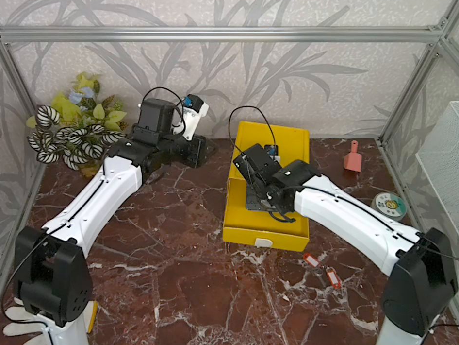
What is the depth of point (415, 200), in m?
1.12
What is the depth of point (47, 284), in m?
0.50
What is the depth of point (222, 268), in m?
0.93
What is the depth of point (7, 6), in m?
0.91
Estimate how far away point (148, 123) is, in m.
0.66
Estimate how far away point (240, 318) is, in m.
0.85
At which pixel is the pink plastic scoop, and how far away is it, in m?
(352, 161), 1.156 m
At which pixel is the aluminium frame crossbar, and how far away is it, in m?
(7, 36), 0.952 m
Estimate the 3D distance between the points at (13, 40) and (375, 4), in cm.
95.8
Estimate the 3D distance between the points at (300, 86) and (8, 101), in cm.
88.5
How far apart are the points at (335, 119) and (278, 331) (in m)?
0.73
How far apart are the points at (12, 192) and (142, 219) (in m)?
0.41
